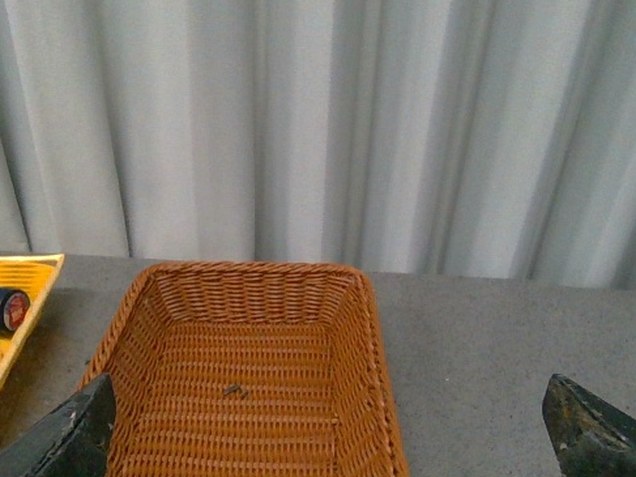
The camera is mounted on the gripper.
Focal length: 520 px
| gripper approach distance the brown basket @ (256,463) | 20.0 centimetres |
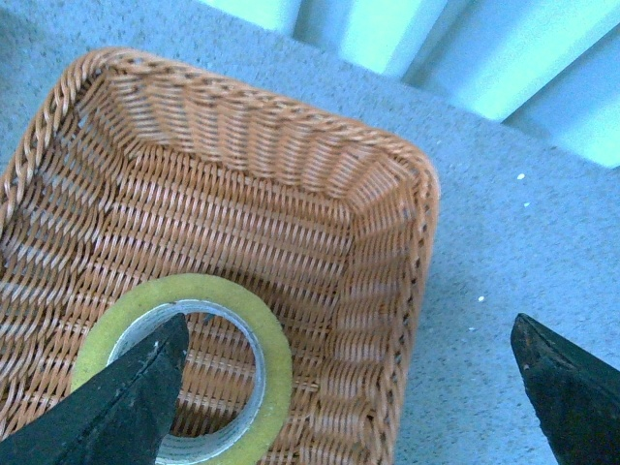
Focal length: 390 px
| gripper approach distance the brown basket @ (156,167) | 19.1 centimetres |
